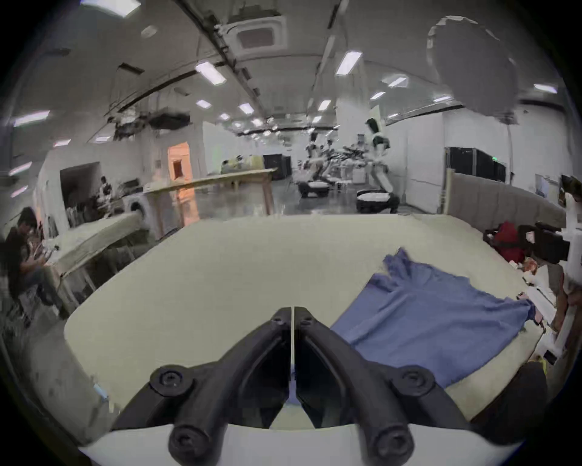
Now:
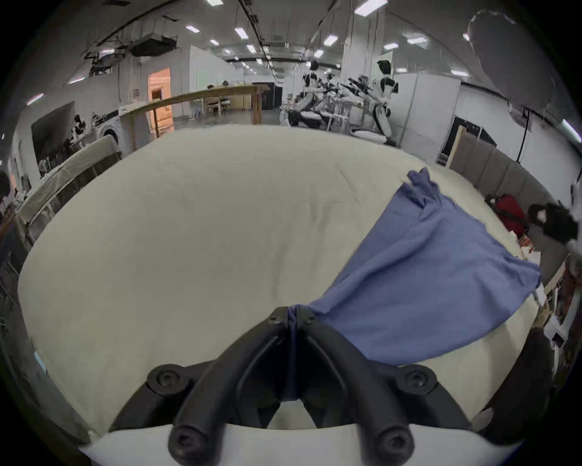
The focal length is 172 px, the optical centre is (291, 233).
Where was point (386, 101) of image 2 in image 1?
[381, 159]
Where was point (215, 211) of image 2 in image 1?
[232, 322]
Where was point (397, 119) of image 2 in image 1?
[398, 170]
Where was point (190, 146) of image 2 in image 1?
[211, 248]
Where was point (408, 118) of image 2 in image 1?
[406, 166]
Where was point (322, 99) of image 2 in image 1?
[326, 165]
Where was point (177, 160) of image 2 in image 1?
[202, 265]
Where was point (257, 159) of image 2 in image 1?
[262, 270]
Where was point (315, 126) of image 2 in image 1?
[323, 195]
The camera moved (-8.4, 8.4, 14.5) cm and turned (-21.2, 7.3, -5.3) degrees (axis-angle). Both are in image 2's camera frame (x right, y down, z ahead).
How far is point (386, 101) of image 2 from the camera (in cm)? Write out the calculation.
In image 1: (381, 159)
Lens distortion: too large to triangulate
Depth by eye ≈ 159.6 cm
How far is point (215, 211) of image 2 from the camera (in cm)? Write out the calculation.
In image 1: (232, 322)
Lens distortion: too large to triangulate
Depth by eye ≈ 23.1 cm
